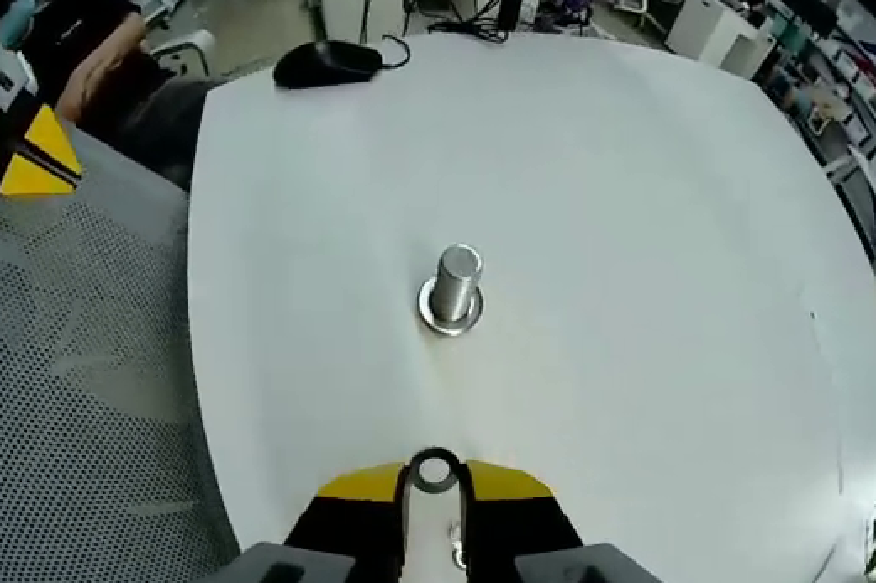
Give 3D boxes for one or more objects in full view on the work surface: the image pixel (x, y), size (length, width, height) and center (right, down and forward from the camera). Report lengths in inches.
silver metal bolt: [449, 301], [1.3, 1.0, 2.7], [0.3, 0.1, 6.9] in

